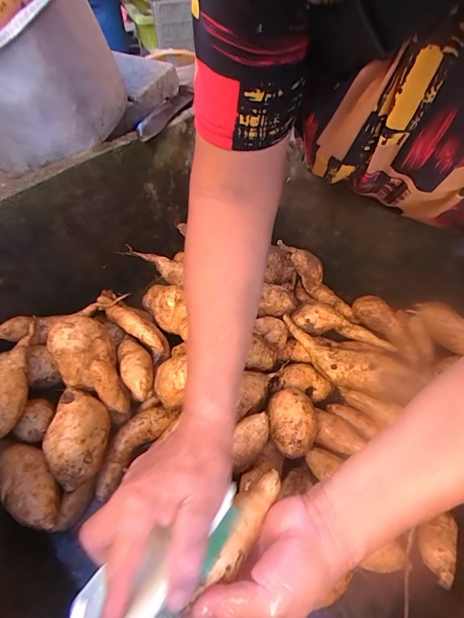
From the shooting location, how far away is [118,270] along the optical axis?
0.536 meters

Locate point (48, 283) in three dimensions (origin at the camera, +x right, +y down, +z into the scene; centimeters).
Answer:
(-24.5, -3.5, 45.7)

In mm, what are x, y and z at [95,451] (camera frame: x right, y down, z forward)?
(-142, 149, 354)

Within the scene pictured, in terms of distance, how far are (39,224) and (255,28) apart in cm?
34.0

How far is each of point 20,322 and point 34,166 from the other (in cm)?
20.3

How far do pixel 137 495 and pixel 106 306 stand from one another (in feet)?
1.000

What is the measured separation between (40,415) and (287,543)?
0.295m

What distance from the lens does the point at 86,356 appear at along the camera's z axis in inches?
15.57

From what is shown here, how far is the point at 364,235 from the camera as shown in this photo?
18.15 inches

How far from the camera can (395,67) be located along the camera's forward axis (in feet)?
0.655

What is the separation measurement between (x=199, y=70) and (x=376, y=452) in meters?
0.310

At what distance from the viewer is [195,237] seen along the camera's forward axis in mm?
307

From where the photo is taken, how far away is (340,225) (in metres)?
0.495

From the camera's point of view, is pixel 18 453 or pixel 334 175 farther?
pixel 18 453

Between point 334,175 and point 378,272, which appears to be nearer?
point 334,175

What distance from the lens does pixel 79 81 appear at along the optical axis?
0.412m

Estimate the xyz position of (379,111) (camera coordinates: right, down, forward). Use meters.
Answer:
(0.097, -0.130, 0.223)

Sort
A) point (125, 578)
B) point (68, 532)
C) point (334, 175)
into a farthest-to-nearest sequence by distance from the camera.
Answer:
point (68, 532)
point (334, 175)
point (125, 578)

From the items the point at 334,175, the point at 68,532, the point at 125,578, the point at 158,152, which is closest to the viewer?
the point at 125,578

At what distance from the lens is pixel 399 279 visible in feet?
1.548

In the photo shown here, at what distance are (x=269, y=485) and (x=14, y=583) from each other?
0.218m

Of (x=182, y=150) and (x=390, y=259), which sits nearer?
(x=390, y=259)

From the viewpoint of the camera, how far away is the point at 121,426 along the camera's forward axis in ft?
1.339
